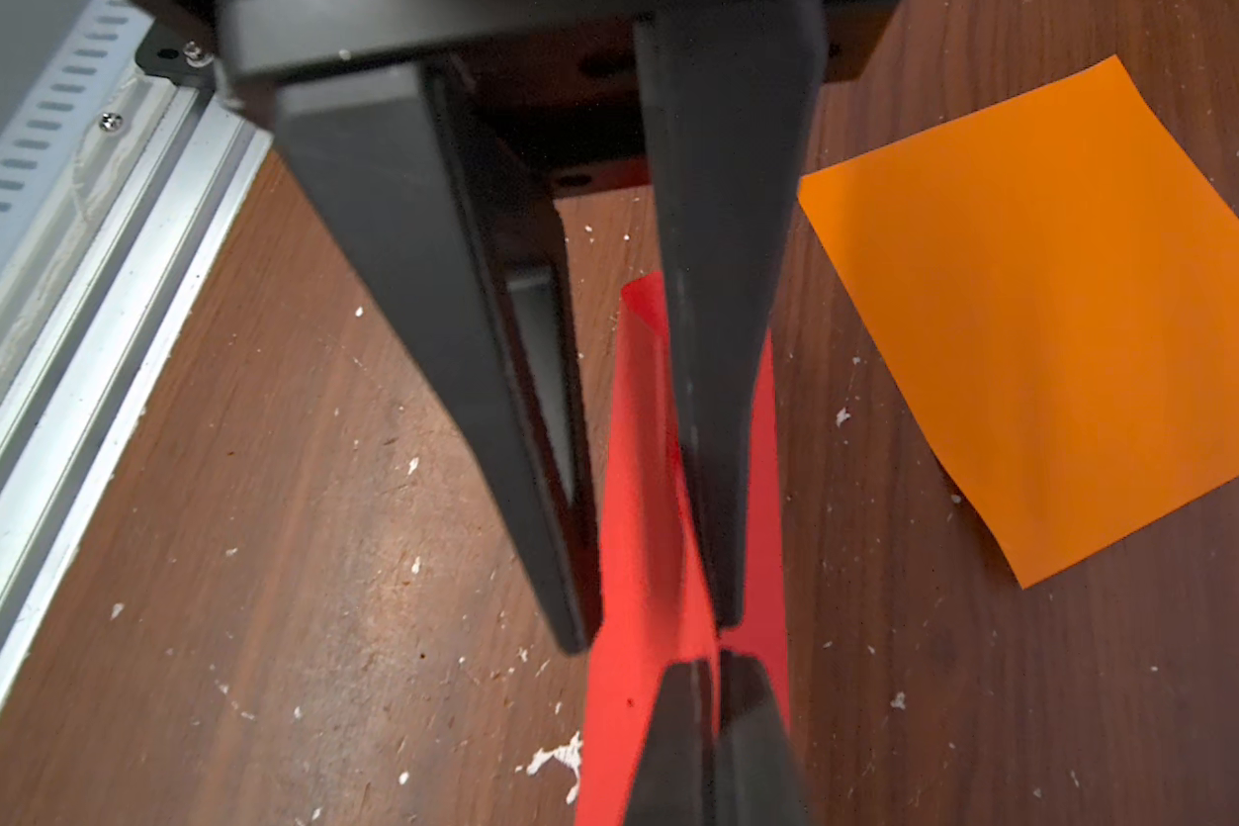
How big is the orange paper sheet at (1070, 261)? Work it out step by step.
Real size ≈ 19.3 cm
Endpoints: (989, 108), (1196, 496)
Apparent size = √((1196 − 989)² + (496 − 108)²) = 440 px
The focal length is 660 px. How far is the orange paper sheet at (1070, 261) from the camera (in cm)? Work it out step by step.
Depth = focal length × real size / apparent size = 660 × 19.3 / 440 = 28.9 cm
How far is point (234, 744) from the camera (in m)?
0.232
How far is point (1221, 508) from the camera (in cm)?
26.9
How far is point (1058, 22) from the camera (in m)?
0.376
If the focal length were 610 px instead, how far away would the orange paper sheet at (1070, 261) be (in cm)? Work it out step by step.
Depth = focal length × real size / apparent size = 610 × 19.3 / 440 = 26.8 cm
